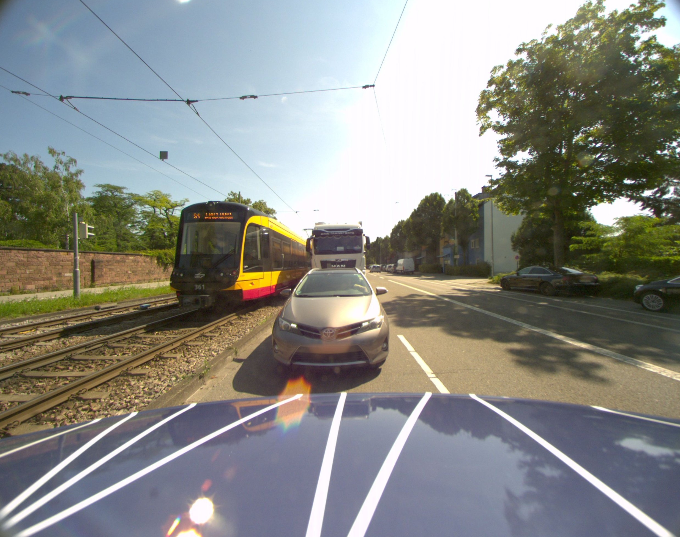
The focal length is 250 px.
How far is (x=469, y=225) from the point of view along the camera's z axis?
30.8 meters

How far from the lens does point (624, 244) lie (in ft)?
46.2

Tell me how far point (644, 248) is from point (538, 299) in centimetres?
1073

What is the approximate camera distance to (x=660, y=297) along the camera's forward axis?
7680 mm

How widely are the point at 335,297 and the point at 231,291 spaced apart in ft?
9.81

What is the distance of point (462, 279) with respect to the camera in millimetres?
25496

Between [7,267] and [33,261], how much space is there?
0.95 metres

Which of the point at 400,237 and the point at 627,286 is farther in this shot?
the point at 400,237

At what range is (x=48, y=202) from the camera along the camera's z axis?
84.8ft

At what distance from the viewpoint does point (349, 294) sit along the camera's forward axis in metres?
5.33

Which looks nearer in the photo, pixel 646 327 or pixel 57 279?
pixel 646 327

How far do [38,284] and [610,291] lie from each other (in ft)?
87.6

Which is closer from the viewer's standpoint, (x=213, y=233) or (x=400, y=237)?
(x=213, y=233)

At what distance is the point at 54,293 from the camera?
12699 mm

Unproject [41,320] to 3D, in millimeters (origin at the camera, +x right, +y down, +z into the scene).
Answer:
(-8457, 1475, 7261)

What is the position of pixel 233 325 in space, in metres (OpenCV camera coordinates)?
(-3.03, 1.63, 7.17)

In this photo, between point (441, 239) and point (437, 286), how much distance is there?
1262 inches

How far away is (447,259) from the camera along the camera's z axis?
124 feet

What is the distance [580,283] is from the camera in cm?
1090

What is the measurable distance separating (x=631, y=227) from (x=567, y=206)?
388 cm

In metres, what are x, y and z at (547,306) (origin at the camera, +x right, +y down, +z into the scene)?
(7.93, 1.44, 9.45)

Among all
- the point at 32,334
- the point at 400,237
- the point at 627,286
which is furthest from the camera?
the point at 400,237

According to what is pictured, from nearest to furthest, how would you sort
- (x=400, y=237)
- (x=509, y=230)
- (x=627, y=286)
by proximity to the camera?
(x=627, y=286)
(x=509, y=230)
(x=400, y=237)
